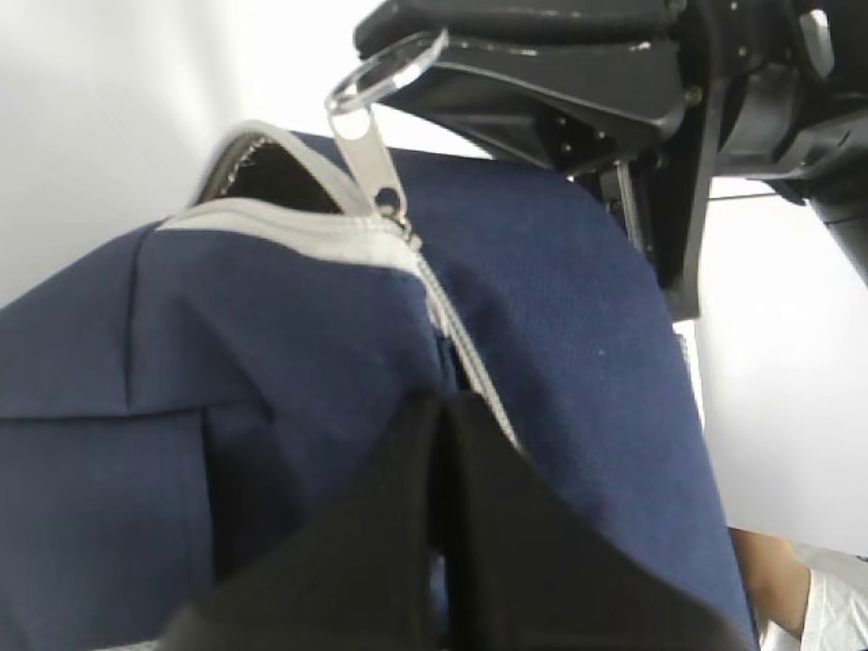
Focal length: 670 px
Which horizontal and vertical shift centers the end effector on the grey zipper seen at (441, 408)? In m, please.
left: 0.002, up: 0.020

